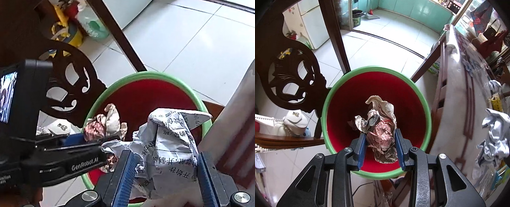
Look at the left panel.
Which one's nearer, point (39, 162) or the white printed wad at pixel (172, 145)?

white printed wad at pixel (172, 145)

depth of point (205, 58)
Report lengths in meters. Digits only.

1.15

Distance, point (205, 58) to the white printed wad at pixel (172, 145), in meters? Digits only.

1.15

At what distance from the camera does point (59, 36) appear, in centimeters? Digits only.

165

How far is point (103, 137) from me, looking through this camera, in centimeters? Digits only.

25

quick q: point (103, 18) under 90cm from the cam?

Yes

